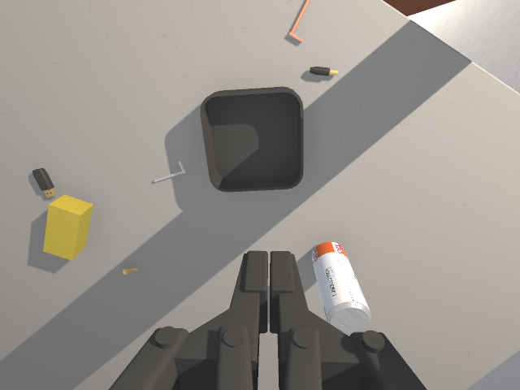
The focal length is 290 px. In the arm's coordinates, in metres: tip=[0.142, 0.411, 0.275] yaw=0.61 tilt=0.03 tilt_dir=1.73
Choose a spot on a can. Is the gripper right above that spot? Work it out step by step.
Can: pixel (340, 289)
Going straight down, the gripper lands at: (266, 117)
Gap right in the image: about 0.090 m
Gap up in the image: about -0.191 m
Image right, in the arm's axes = (cos(yaw), sin(yaw)) = (cos(0.61), sin(0.61)) = (0.820, 0.573)
Image up, in the arm's axes = (-sin(yaw), cos(yaw)) = (-0.573, 0.820)
Move = gap right * image right + gap up * image up = 0.090 * (0.820, 0.573) + (-0.191) * (-0.573, 0.820) = (0.183, -0.105) m
New position = tip + move = (0.142, 0.411) + (0.183, -0.105) = (0.325, 0.306) m
Length of the move = sqrt(0.183^2 + (-0.105)^2) = 0.211 m
Lined up (within 0.02 m)? 0.211 >= 0.02, so no
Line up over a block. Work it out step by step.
Block: pixel (67, 227)
Going straight down, the gripper lands at: (266, 117)
Gap right in the image: about -0.284 m
Gap up in the image: about -0.145 m
Image right, in the arm's axes = (cos(yaw), sin(yaw)) = (cos(0.61), sin(0.61)) = (0.820, 0.573)
Image up, in the arm's axes = (-sin(yaw), cos(yaw)) = (-0.573, 0.820)
Move = gap right * image right + gap up * image up = -0.284 * (0.820, 0.573) + (-0.145) * (-0.573, 0.820) = (-0.150, -0.282) m
New position = tip + move = (0.142, 0.411) + (-0.150, -0.282) = (-0.008, 0.129) m
Length of the move = sqrt((-0.150)^2 + (-0.282)^2) = 0.319 m
Already lined up (within 0.02 m)? 0.319 >= 0.02, so no
